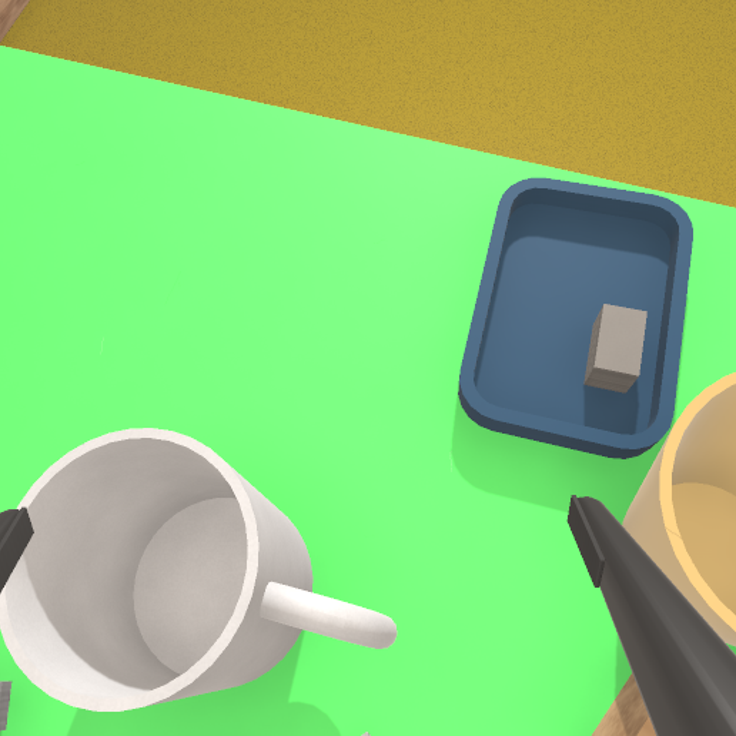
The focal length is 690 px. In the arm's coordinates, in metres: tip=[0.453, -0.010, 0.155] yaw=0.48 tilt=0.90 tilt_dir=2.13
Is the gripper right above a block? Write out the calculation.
Block: pixel (615, 348)
Going straight down, the gripper lands at: (368, 583)
Error right in the picture ≈ 0.100 m
Error up in the picture ≈ 0.082 m
Picture right, in the arm's axes = (cos(yaw), sin(yaw)) = (cos(0.48), sin(0.48)) = (0.887, 0.462)
Picture up, in the arm's axes = (-sin(yaw), cos(yaw)) = (-0.462, 0.887)
Move = error right × picture right + error up × picture up = 0.100 × (0.887, 0.462) + 0.082 × (-0.462, 0.887) = (0.051, 0.119) m
New position = tip + move = (0.453, -0.010) + (0.051, 0.119) = (0.504, 0.109) m
Distance to move = √(0.051² + 0.119²) = 0.129 m
Lined up (within 0.02 m)? 0.129 ≥ 0.02, so no
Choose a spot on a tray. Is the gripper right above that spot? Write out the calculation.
Tray: pixel (556, 310)
Going straight down, the gripper lands at: (368, 583)
Error right in the picture ≈ 0.085 m
Error up in the picture ≈ 0.110 m
Picture right, in the arm's axes = (cos(yaw), sin(yaw)) = (cos(0.48), sin(0.48)) = (0.887, 0.462)
Picture up, in the arm's axes = (-sin(yaw), cos(yaw)) = (-0.462, 0.887)
Move = error right × picture right + error up × picture up = 0.085 × (0.887, 0.462) + 0.110 × (-0.462, 0.887) = (0.025, 0.137) m
New position = tip + move = (0.453, -0.010) + (0.025, 0.137) = (0.478, 0.127) m
Distance to move = √(0.025² + 0.137²) = 0.139 m
Lined up (within 0.02 m)? 0.139 ≥ 0.02, so no
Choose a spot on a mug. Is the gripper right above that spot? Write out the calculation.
Mug: pixel (160, 578)
Going straight down, the gripper lands at: (368, 583)
Error right in the picture ≈ -0.082 m
Error up in the picture ≈ 0.004 m
Picture right, in the arm's axes = (cos(yaw), sin(yaw)) = (cos(0.48), sin(0.48)) = (0.887, 0.462)
Picture up, in the arm's axes = (-sin(yaw), cos(yaw)) = (-0.462, 0.887)
Move = error right × picture right + error up × picture up = -0.082 × (0.887, 0.462) + 0.004 × (-0.462, 0.887) = (-0.075, -0.034) m
New position = tip + move = (0.453, -0.010) + (-0.075, -0.034) = (0.378, -0.044) m
Distance to move = √((-0.075)² + (-0.034)²) = 0.082 m
Lined up (within 0.02 m)? 0.082 ≥ 0.02, so no
